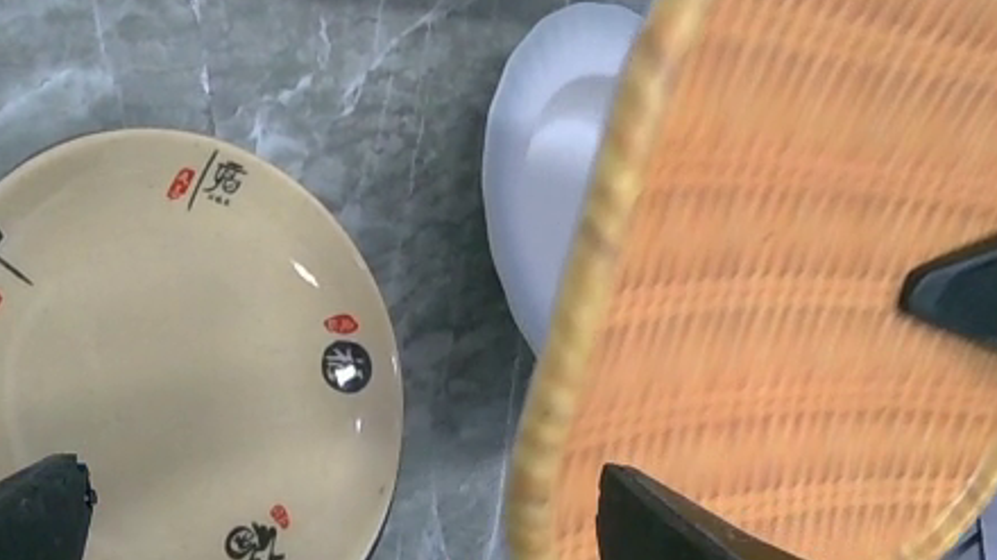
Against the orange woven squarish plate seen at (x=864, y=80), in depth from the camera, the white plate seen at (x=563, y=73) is farther.
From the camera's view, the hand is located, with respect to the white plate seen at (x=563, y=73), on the left.
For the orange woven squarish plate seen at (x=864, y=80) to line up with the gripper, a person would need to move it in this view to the left.
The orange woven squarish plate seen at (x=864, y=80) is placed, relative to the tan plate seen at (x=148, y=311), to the right in this shot.
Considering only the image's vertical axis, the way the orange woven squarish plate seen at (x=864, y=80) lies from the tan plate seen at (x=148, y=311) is up.
